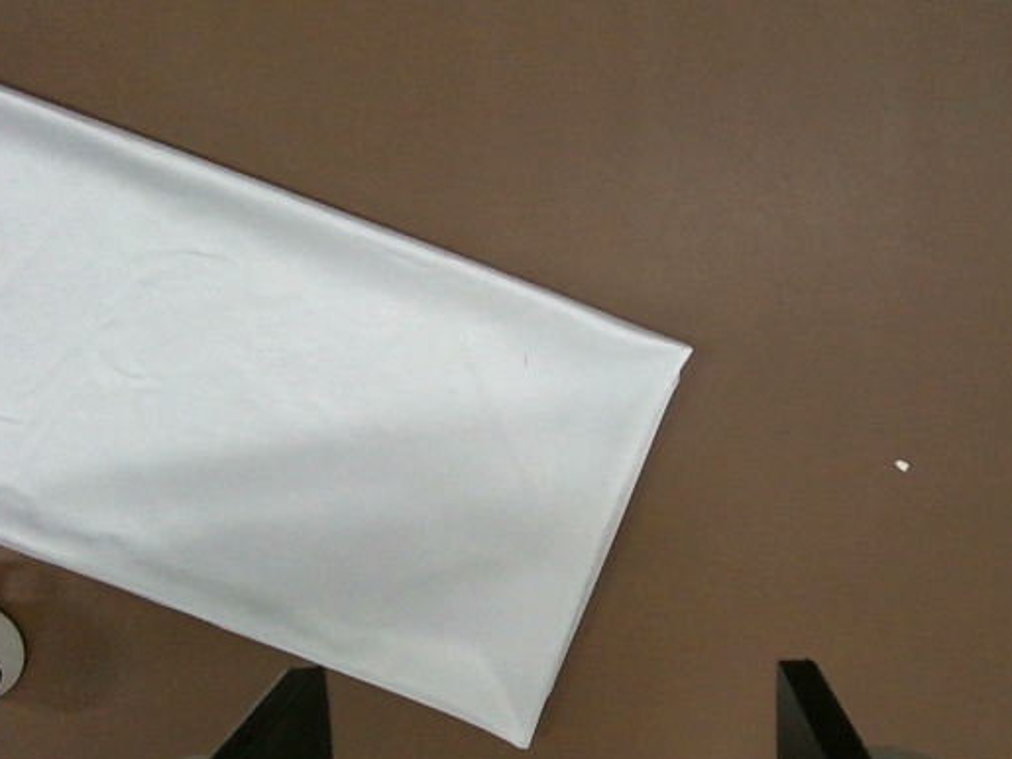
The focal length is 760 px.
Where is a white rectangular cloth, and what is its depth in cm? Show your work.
Pixel: (329, 437)
Endpoints: (178, 608), (333, 210)
Size in pixels = √((333 - 178)² + (608 - 210)²) = 427 px
True size ≈ 34.8 cm
Distance = focal length × true size / size in pixels = 760 × 34.8 / 427 = 61.9 cm
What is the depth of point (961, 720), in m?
0.614
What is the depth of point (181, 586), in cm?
61.7
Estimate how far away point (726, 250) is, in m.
0.579
